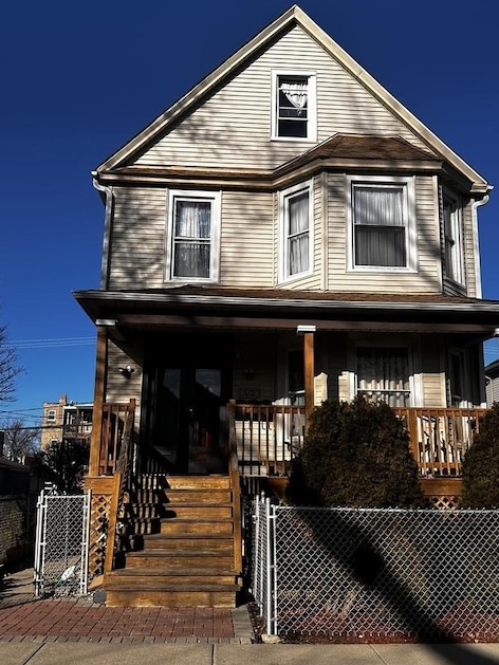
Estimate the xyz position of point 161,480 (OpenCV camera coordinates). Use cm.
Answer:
(-130, 218, 963)

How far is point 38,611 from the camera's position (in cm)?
721

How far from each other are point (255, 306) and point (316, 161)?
3.51 meters

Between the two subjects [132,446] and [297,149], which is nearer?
[132,446]

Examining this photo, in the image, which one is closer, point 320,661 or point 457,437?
point 320,661

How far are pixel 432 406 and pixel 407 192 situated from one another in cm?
396

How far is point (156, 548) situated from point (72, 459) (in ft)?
41.6

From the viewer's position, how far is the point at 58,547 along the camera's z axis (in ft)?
36.9

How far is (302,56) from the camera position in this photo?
13751mm

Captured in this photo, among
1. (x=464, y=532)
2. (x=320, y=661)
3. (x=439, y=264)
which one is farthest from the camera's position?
(x=439, y=264)

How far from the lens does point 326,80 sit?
13.6 m

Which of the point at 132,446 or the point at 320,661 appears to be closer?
the point at 320,661

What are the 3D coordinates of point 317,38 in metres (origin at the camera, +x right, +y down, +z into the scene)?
(1.43, -6.14, 13.72)

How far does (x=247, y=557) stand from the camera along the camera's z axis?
8364 millimetres

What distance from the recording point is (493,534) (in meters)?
7.05

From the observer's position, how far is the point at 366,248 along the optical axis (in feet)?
39.1

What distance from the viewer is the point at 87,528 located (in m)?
8.25

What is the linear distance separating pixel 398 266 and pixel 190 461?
5095 mm

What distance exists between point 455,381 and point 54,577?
759 cm

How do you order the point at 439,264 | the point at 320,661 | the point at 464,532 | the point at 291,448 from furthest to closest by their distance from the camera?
1. the point at 439,264
2. the point at 291,448
3. the point at 464,532
4. the point at 320,661

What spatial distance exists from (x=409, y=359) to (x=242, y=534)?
474 cm

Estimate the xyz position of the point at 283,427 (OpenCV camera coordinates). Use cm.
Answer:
(52, 143, 982)

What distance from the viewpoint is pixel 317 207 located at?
39.3ft
